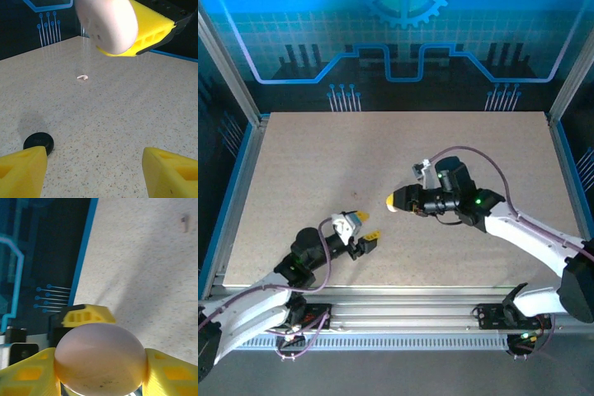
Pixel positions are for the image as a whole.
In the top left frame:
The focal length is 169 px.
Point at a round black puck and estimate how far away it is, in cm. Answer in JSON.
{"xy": [39, 142], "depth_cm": 27.1}
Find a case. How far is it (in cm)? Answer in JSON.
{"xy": [107, 21], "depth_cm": 9.2}
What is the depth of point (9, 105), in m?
0.39
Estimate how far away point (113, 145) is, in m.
0.29
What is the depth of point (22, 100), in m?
0.40
